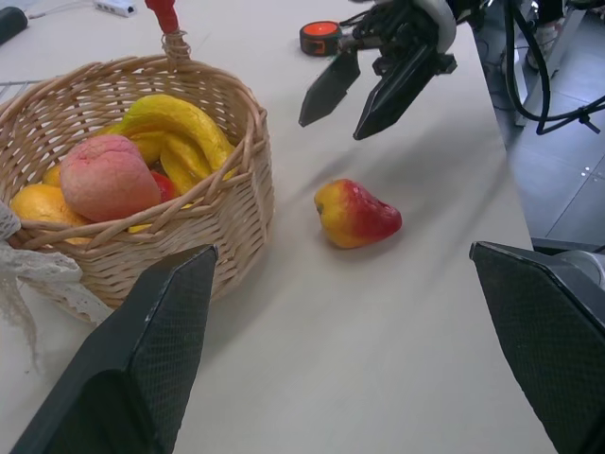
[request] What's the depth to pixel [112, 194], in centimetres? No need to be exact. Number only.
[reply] 22
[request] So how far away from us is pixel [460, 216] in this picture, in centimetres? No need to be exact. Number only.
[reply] 32
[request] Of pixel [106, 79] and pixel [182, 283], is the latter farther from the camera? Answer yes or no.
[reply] no
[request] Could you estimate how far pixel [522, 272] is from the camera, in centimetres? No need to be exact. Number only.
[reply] 8
